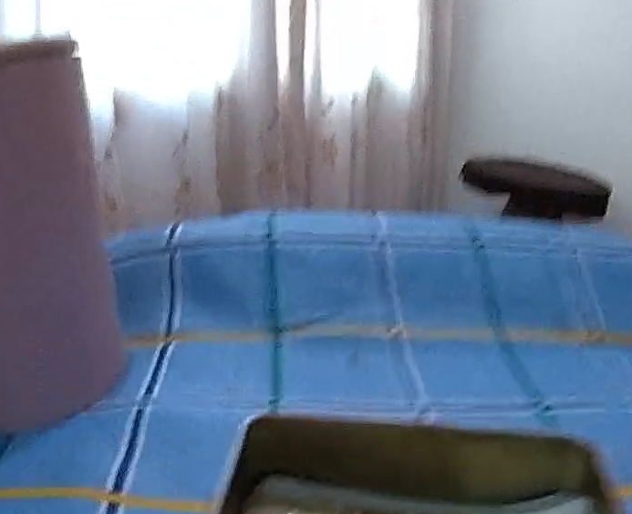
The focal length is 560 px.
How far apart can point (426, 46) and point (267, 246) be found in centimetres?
206.5

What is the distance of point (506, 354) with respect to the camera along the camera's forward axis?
353 mm

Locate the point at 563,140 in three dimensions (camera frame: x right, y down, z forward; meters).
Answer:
(1.109, -0.587, 2.360)

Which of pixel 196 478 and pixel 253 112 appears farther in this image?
pixel 253 112

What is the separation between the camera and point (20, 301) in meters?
0.267

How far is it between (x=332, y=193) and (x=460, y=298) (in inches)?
55.19

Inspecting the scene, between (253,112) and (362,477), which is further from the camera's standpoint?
(253,112)

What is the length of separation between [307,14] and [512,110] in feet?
4.332

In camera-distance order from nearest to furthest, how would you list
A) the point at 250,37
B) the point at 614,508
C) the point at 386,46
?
the point at 614,508
the point at 250,37
the point at 386,46

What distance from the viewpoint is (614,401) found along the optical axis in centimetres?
30.7

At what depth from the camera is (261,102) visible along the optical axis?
53.65 inches

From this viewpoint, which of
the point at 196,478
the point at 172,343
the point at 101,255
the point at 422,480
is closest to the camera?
the point at 422,480

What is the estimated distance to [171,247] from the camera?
0.415 meters

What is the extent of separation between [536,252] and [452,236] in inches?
2.66

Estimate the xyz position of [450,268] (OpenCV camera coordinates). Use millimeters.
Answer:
(99, 7, 403)

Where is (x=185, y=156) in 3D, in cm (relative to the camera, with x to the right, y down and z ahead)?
(-28.6, -23.2, 121.5)

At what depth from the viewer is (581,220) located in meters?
2.036

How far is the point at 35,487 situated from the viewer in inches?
9.02

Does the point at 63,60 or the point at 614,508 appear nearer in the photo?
the point at 614,508

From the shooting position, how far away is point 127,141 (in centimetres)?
112.7

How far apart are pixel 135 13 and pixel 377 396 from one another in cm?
101.8

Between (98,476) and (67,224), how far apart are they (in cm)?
13.5

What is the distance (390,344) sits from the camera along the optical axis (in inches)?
14.21
